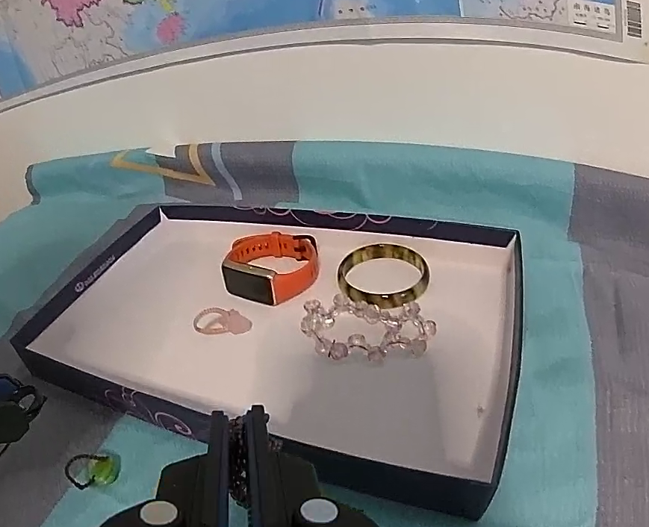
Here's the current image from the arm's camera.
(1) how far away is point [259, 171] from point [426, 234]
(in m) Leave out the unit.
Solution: 0.198
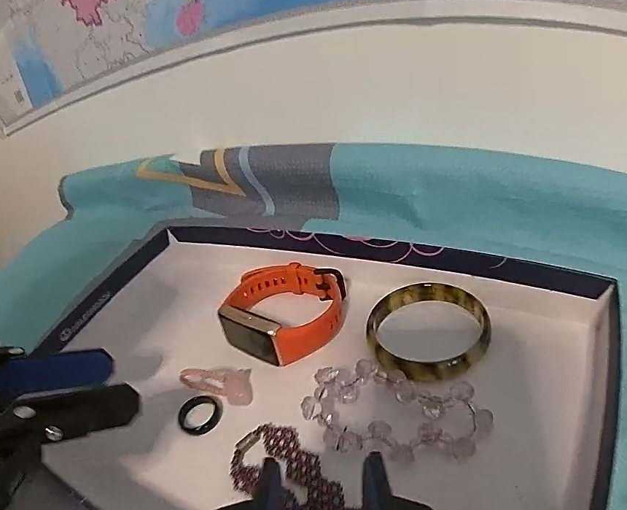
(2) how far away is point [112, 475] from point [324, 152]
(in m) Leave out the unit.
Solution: 0.268
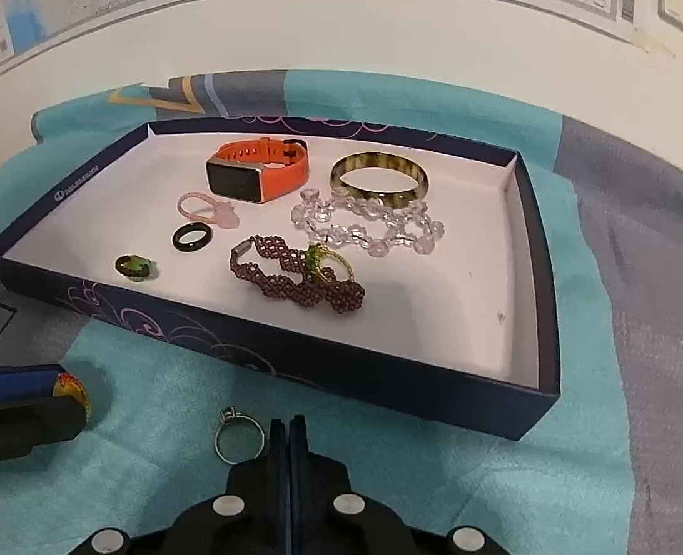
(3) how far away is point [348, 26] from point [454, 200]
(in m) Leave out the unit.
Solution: 0.203
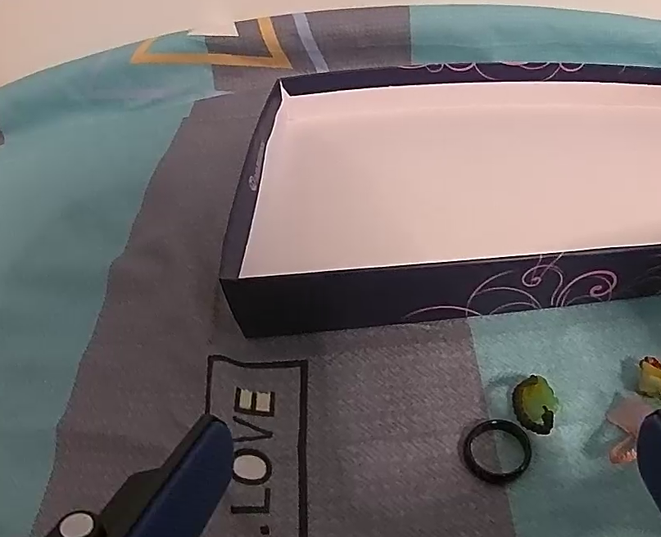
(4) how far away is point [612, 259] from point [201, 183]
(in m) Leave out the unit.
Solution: 0.217
